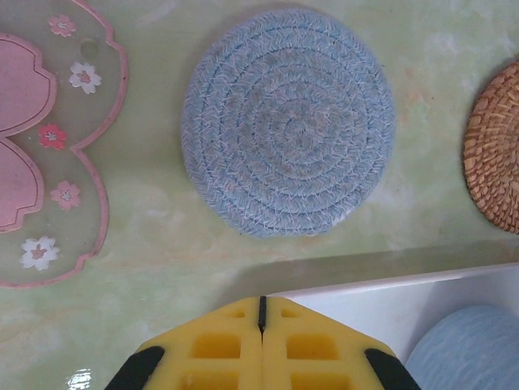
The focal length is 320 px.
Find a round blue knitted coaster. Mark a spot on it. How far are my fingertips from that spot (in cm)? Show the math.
Where the fingertips would meet: pixel (263, 294), depth ~ 9.5 cm
Round blue knitted coaster: pixel (289, 118), depth ~ 14.8 cm
Ahead = object depth - fingertip depth = 14.8 - 9.5 = 5.3 cm
Right of the fingertips ~ 1.3 cm
Down from the fingertips ~ -6.5 cm
Total distance = sqrt(ahead**2 + right**2 + down**2) = sqrt(5.3**2 + 1.3**2 + (-6.5)**2) = 8.5 cm
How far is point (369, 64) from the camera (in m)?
0.156
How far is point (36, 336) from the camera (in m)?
0.137
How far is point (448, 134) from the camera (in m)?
0.180
